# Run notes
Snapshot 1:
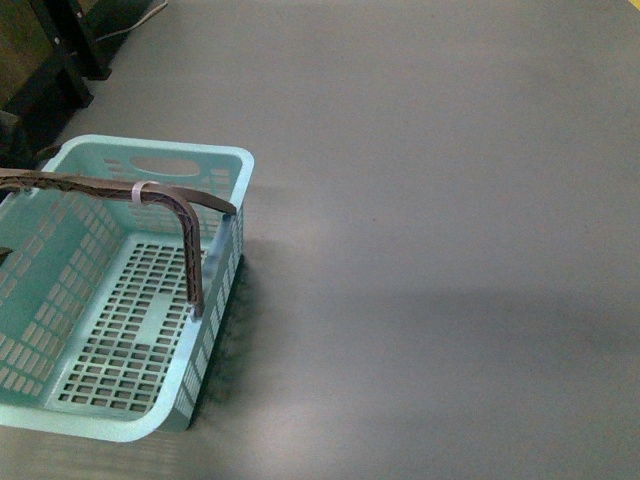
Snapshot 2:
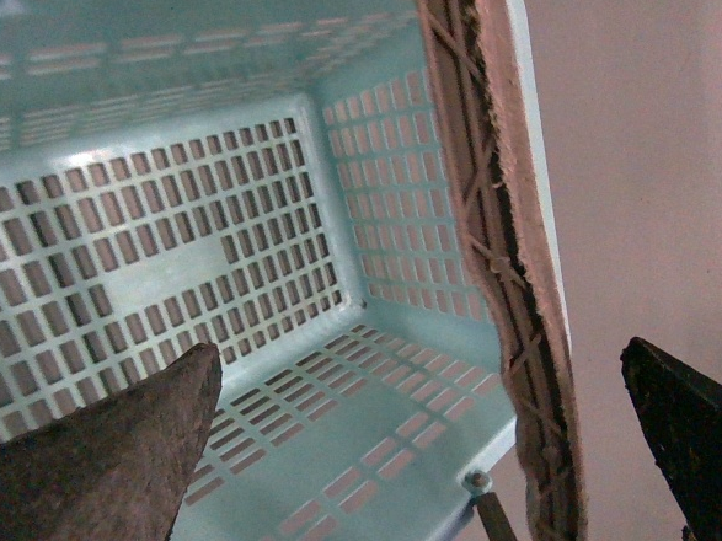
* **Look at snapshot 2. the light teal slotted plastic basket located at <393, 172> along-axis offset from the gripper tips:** 10.6 inches
